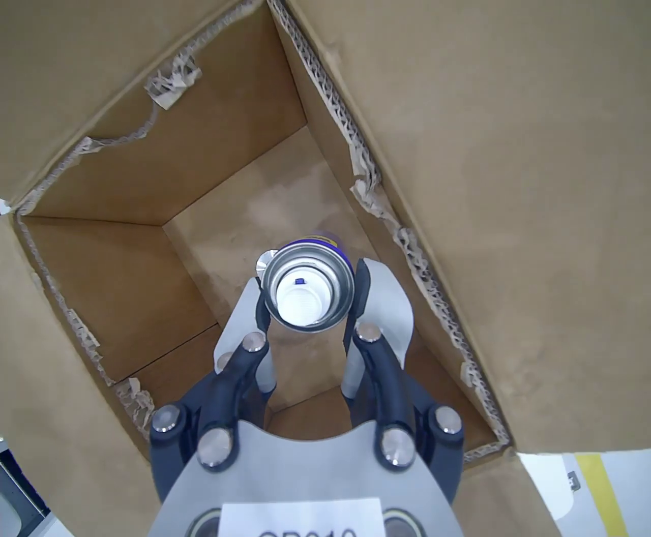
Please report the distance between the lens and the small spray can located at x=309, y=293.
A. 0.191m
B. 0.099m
B. 0.099m
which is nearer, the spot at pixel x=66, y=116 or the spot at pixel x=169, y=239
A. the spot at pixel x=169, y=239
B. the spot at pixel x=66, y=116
B. the spot at pixel x=66, y=116
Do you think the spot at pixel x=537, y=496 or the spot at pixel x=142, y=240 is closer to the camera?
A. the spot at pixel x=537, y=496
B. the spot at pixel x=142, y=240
A. the spot at pixel x=537, y=496
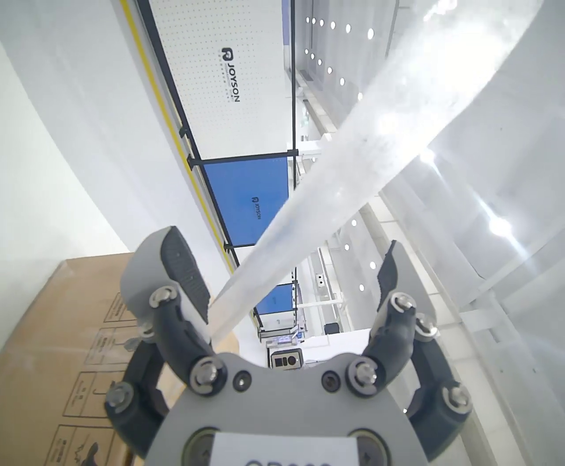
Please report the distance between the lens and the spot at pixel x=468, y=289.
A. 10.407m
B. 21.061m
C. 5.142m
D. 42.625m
C. 5.142m
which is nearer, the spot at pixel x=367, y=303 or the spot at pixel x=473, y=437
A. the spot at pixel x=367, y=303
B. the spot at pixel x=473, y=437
B. the spot at pixel x=473, y=437
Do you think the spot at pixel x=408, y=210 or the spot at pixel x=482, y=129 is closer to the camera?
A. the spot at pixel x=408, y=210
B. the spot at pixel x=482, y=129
B. the spot at pixel x=482, y=129
